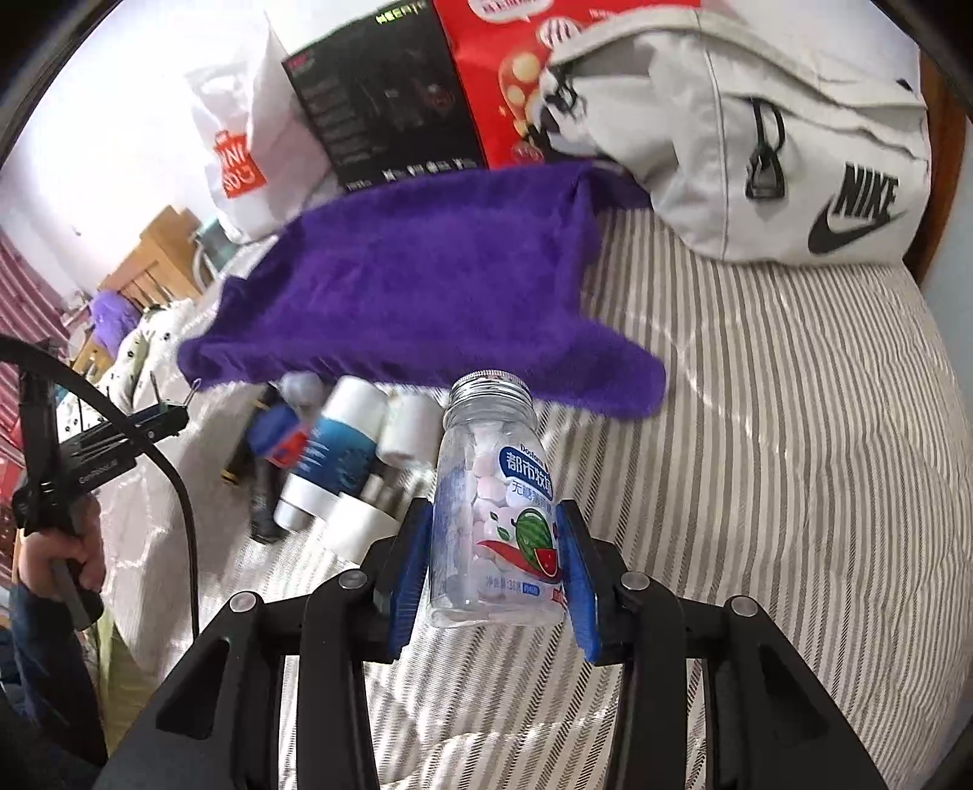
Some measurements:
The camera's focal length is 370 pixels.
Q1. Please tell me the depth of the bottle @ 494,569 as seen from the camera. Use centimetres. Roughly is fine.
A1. Approx. 9 centimetres.

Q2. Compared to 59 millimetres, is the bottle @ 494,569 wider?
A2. No.

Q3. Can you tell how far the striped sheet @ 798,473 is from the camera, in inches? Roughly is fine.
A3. Approx. 5 inches.

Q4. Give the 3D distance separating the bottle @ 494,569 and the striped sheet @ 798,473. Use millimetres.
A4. Approx. 160 millimetres.

